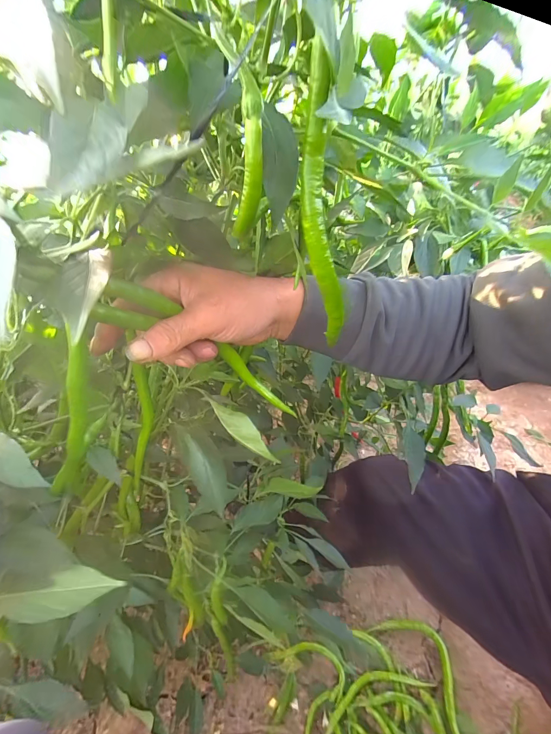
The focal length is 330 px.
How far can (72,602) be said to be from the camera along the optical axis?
215 mm

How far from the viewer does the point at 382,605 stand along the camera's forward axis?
735 millimetres

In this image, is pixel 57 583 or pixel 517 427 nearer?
pixel 57 583

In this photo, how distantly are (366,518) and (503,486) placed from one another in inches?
7.60

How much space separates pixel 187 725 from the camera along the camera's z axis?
23.08 inches

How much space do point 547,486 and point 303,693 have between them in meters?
0.590

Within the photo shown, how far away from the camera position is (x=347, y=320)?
1.030ft

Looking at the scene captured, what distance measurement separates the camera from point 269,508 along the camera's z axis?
0.394 metres

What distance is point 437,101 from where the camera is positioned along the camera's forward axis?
57.8 centimetres

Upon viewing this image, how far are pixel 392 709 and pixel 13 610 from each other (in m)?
0.698

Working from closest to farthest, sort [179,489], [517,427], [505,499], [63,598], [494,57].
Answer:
[63,598]
[179,489]
[505,499]
[494,57]
[517,427]

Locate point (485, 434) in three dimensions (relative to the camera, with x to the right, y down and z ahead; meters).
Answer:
(0.314, 0.101, 0.502)

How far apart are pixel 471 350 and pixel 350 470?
0.331m

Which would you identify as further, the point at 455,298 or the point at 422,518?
the point at 422,518

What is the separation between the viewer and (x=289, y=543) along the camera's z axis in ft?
1.411

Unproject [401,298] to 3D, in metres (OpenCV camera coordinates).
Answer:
(0.123, -0.066, 0.329)

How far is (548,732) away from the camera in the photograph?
507 mm

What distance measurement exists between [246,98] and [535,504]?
20.16 inches

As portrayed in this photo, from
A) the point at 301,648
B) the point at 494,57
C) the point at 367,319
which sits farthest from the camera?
the point at 301,648

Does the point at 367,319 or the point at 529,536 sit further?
the point at 529,536

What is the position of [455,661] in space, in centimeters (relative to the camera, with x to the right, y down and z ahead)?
(34.4, 56.5, 62.8)

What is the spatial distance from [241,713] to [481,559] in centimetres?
55.6

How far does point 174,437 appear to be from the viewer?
1.014 ft
